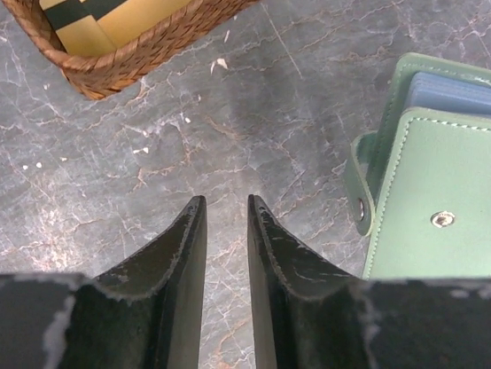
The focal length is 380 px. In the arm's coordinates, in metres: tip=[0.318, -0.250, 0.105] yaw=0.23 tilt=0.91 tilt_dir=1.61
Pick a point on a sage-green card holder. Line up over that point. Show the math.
Sage-green card holder: pixel (458, 178)
Where the gripper would land: (191, 188)
Error right in the picture ≈ 0.083 m
Error up in the picture ≈ 0.010 m
Picture right, in the arm's axes = (cos(yaw), sin(yaw)) = (cos(0.23), sin(0.23)) = (0.974, 0.228)
Picture up, in the arm's axes = (-sin(yaw), cos(yaw)) = (-0.228, 0.974)
Move = error right × picture right + error up × picture up = 0.083 × (0.974, 0.228) + 0.010 × (-0.228, 0.974) = (0.079, 0.029) m
New position = tip + move = (0.318, -0.250) + (0.079, 0.029) = (0.397, -0.221) m
Distance to move = √(0.079² + 0.029²) = 0.084 m
Lined up to begin with (within 0.02 m)? 0.084 ≥ 0.02, so no
